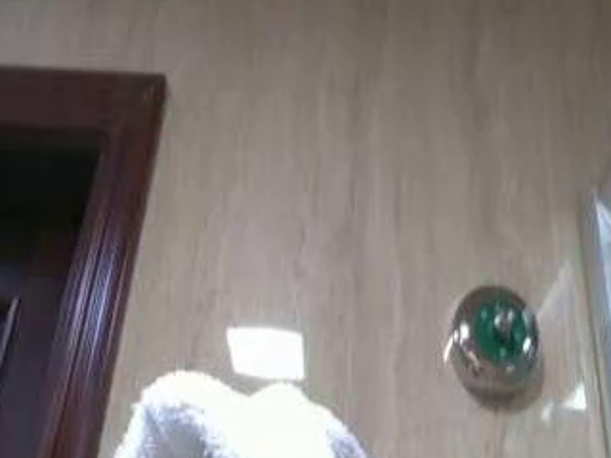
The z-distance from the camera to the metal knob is sixty-five centimetres.
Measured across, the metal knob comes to nine centimetres.
